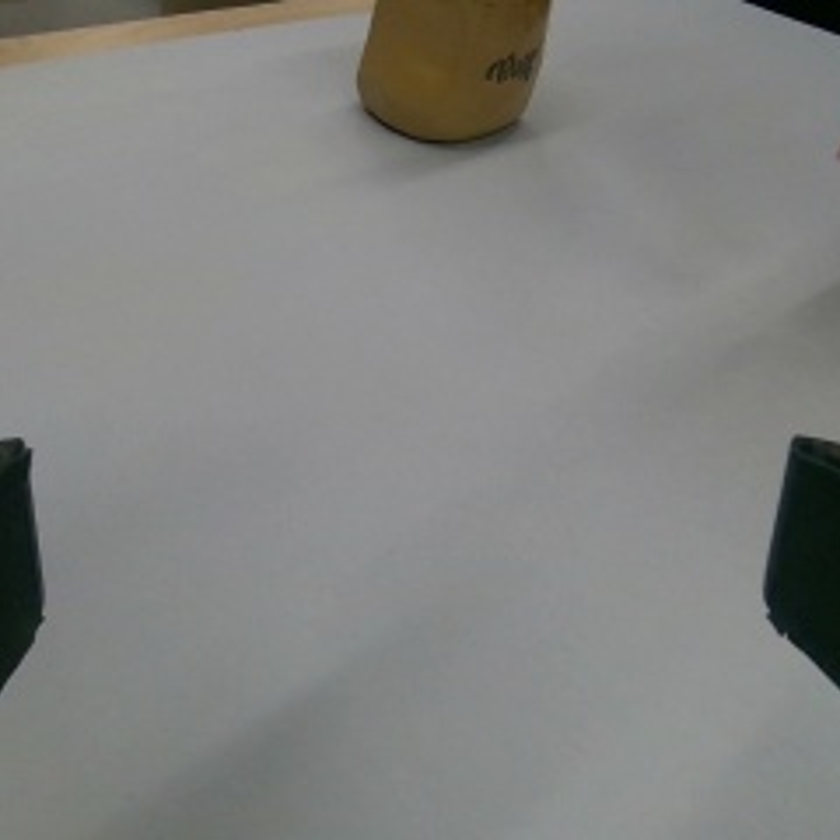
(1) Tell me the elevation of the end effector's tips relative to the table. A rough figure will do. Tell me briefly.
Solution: The drop is 6 cm.
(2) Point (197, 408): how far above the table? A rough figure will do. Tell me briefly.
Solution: Its height is 0 cm.
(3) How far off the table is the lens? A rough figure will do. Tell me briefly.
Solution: It's 15 cm up.
